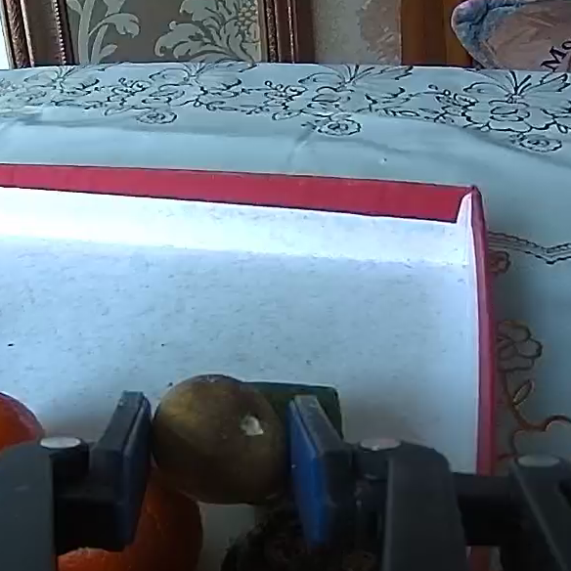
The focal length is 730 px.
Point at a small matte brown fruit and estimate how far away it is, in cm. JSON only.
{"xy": [219, 443], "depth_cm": 13.1}
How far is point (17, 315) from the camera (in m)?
0.283
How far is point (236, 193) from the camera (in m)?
0.299
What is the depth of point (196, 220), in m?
0.307
